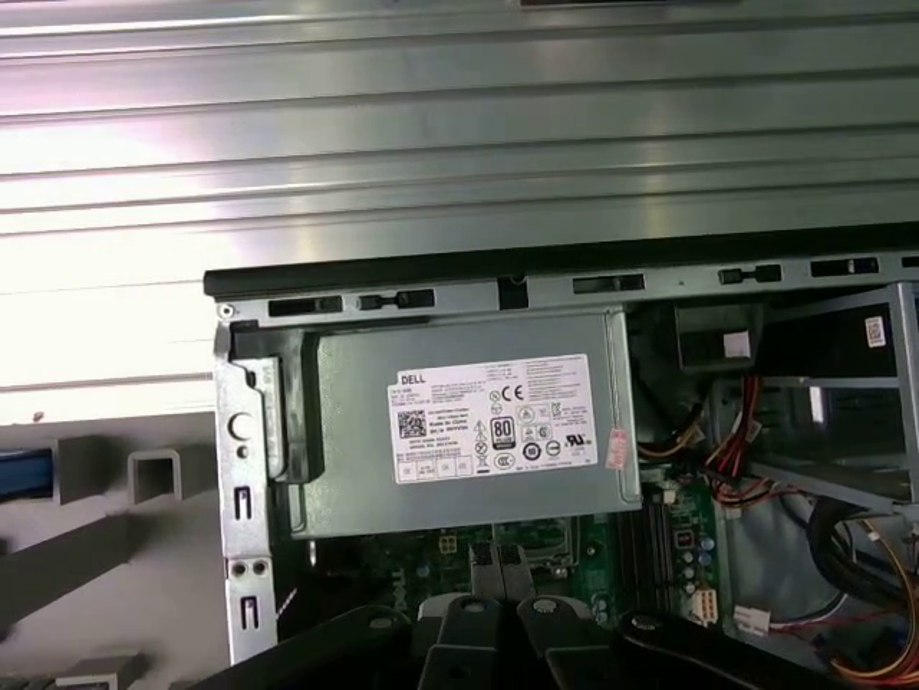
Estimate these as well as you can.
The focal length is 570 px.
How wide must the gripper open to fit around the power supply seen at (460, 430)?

The power supply seen at (460, 430): about 7.6 centimeters.

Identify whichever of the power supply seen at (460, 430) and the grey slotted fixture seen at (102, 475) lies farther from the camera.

The grey slotted fixture is the farther one.

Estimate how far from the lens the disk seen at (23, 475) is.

Roughly 30.4 centimeters.

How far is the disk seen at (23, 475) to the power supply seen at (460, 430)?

They're about 25.5 centimeters apart.

